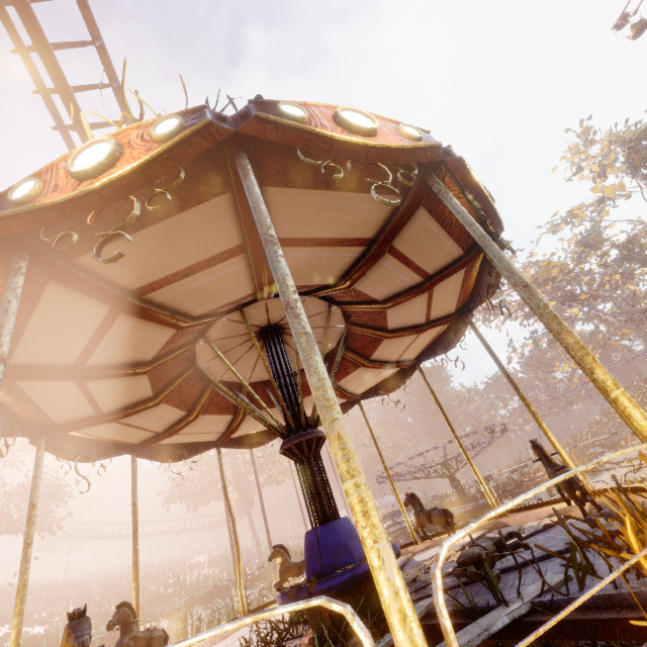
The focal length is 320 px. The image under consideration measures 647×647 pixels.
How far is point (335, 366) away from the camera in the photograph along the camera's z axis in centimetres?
538

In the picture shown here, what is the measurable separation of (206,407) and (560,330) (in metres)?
5.88

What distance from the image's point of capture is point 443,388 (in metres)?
78.8

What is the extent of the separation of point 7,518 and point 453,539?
104 ft

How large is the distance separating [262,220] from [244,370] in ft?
15.6

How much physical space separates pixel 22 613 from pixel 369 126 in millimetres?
6431

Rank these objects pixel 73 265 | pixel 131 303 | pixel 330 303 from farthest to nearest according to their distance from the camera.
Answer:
pixel 330 303
pixel 131 303
pixel 73 265

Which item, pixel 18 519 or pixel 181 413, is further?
pixel 18 519

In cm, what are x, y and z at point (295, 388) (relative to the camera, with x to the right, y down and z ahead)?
(-45, 106, 527)

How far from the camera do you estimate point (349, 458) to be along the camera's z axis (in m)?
1.29

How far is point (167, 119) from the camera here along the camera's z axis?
93.1 inches

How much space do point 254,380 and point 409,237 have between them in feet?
14.3

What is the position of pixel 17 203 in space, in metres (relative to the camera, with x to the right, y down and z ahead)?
(-2.17, -0.85, 2.30)

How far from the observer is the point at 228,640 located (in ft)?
17.4

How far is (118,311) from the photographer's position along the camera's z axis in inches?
133

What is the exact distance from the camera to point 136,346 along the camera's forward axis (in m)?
3.97

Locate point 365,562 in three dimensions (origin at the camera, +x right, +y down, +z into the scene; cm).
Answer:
(46, 262, 355)

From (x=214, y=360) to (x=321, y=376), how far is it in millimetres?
4680

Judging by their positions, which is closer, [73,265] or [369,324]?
[73,265]

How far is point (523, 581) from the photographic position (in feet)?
9.77

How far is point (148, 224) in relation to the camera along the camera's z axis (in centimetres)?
276

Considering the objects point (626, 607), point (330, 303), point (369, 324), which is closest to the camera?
point (626, 607)

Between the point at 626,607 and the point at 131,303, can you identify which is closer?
the point at 626,607
